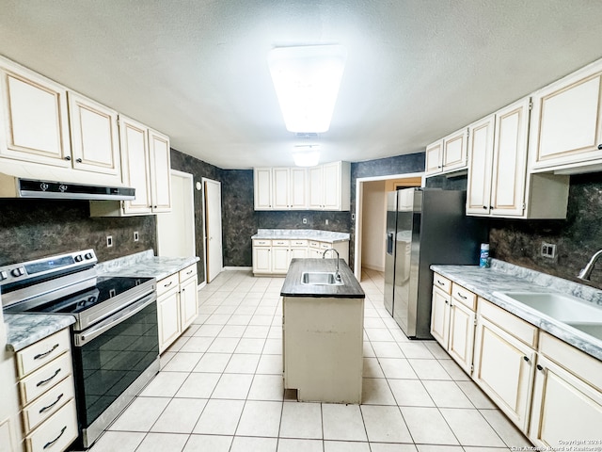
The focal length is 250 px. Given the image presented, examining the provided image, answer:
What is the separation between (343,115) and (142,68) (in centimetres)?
158

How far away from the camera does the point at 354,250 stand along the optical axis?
492 cm

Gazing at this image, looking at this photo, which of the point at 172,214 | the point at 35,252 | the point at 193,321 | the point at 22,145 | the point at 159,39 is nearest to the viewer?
the point at 159,39

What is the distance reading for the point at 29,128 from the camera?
1537 mm

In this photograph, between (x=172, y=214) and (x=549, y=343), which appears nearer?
(x=549, y=343)

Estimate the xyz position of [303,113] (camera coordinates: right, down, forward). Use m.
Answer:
(0.01, -0.70, 1.54)

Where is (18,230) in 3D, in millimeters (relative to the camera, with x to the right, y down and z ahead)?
(-1938, 29, 1686)

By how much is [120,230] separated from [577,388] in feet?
12.1

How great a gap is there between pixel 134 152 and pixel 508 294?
3.44 m

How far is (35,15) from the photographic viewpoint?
1.07 meters

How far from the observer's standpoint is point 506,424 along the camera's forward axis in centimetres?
172

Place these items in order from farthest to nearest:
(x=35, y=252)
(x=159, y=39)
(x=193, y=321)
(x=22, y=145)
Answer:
1. (x=193, y=321)
2. (x=35, y=252)
3. (x=22, y=145)
4. (x=159, y=39)

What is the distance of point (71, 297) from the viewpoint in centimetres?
175

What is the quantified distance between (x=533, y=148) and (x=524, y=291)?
3.46ft

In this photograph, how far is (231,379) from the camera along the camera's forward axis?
215 centimetres

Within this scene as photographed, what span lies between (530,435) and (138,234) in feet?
12.5

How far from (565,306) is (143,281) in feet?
10.4

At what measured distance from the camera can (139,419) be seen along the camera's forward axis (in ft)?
5.74

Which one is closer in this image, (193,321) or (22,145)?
(22,145)

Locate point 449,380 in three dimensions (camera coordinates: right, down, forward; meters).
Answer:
(1.29, 1.35, 2.14)

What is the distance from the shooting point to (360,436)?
5.31 feet

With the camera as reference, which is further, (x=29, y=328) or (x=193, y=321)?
(x=193, y=321)

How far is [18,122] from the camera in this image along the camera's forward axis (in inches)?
58.1
